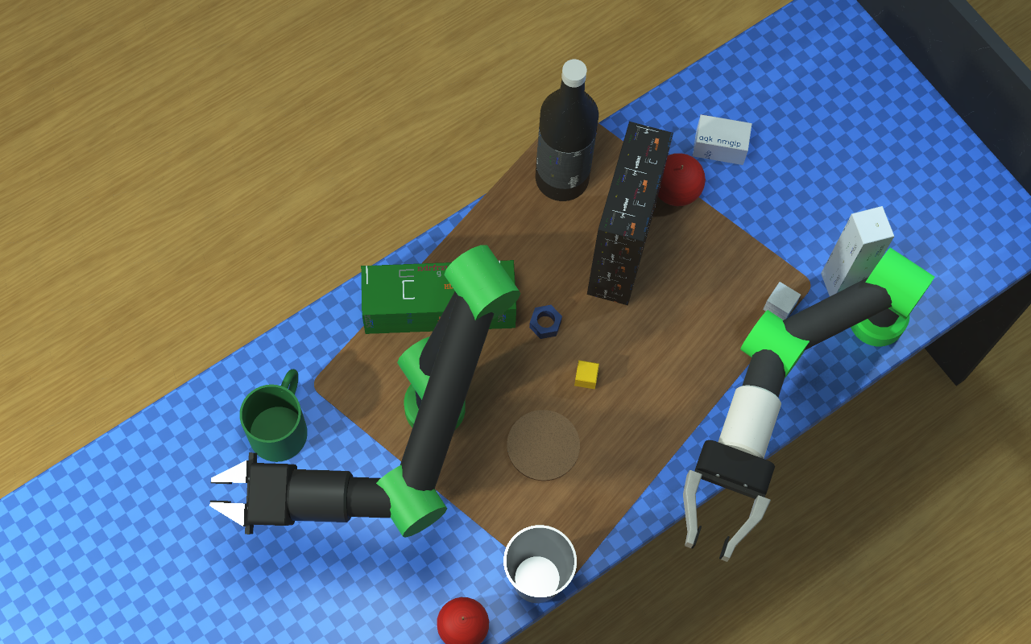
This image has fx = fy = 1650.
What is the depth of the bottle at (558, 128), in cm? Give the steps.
Physical span: about 7.4 cm
Endpoints: (538, 127), (595, 132)
Span in pixels = sqrt((595 - 538)^2 + (132 - 127)^2) = 57 px
Distance = focal length * physical span / span in pixels = 1650 * 7.4 / 57 = 214.2 cm
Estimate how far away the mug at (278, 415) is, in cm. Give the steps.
Physical span: about 8.4 cm
Endpoints: (241, 422), (301, 412)
Span in pixels = sqrt((301 - 241)^2 + (422 - 412)^2) = 61 px
Distance = focal length * physical span / span in pixels = 1650 * 8.4 / 61 = 227.2 cm
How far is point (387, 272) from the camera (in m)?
2.172
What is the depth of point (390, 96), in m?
3.035
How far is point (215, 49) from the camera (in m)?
3.061
